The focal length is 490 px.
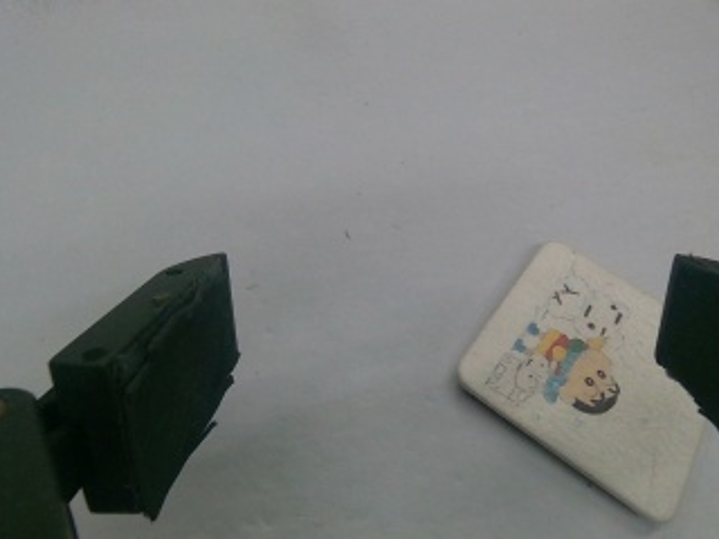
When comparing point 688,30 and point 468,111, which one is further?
point 688,30

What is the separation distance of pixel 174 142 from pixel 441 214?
91 millimetres

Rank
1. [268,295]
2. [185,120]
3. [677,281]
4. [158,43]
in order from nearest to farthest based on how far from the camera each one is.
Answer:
[677,281] → [268,295] → [185,120] → [158,43]

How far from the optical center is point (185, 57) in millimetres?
191

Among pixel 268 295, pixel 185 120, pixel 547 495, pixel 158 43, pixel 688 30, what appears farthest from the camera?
pixel 688 30

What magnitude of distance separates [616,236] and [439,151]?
0.07m

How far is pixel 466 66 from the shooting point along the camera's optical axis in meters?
0.20

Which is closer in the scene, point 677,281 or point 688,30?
point 677,281

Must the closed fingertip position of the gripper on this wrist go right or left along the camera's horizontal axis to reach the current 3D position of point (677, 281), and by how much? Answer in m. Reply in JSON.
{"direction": "right", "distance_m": 0.041}

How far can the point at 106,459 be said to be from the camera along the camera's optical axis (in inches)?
2.53

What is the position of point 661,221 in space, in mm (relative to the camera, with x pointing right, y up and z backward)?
(103, 17, -159)

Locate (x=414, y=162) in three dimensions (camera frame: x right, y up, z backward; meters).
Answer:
(0.019, 0.037, -0.166)

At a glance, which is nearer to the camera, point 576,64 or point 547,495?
point 547,495

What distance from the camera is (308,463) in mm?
112

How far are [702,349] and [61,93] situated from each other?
0.668 feet

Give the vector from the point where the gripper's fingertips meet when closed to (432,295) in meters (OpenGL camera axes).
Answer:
(0.002, -0.001, -0.026)

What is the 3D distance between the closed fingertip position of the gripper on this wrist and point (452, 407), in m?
0.03

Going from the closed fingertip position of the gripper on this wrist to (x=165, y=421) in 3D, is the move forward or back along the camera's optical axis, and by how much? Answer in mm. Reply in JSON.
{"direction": "back", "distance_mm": 40}

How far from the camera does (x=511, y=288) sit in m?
0.14

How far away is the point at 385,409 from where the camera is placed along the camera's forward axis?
0.12 meters

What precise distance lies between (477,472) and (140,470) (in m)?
0.08

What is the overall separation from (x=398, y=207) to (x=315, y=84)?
6.7cm

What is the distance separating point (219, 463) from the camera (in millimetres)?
111

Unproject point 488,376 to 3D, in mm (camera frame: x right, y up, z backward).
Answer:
(33, -27, -123)

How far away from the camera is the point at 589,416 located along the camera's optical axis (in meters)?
0.12

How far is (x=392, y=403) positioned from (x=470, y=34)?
0.17 meters

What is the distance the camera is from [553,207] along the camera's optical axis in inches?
6.26
